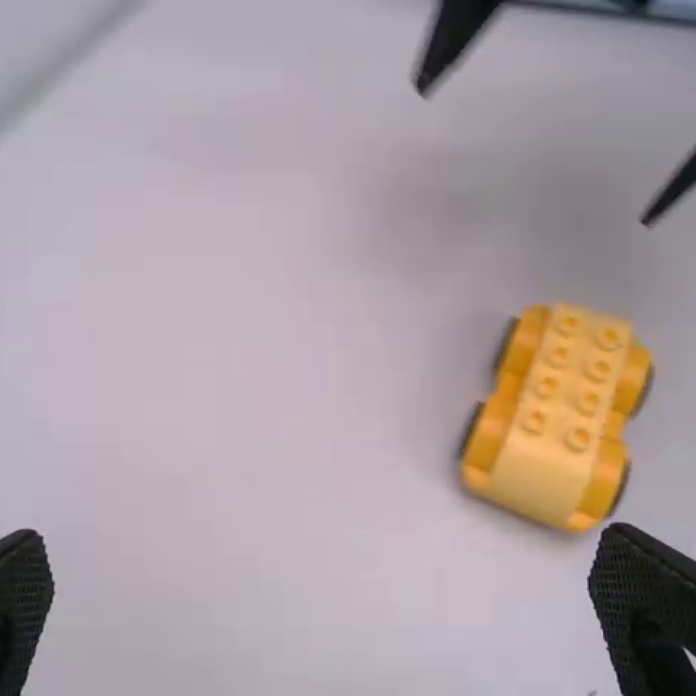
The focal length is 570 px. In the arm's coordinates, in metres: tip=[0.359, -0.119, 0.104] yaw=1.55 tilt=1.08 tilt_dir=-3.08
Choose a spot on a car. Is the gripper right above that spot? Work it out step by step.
Car: pixel (554, 415)
Going straight down, the gripper lands at: (375, 663)
Error right in the image ≈ 0.073 m
Error up in the image ≈ 0.078 m
Image right, in the arm's axes = (cos(yaw), sin(yaw)) = (cos(1.55), sin(1.55)) = (0.021, 1.000)
Image up, in the arm's axes = (-sin(yaw), cos(yaw)) = (-1.000, 0.021)
Move = error right * image right + error up * image up = 0.073 * (0.021, 1.000) + 0.078 * (-1.000, 0.021) = (-0.076, 0.075) m
Target = tip + move = (0.359, -0.119) + (-0.076, 0.075) = (0.283, -0.044) m
Length of the move = sqrt((-0.076)^2 + 0.075^2) = 0.107 m
Lined up (within 0.02 m)? 0.107 >= 0.02, so no
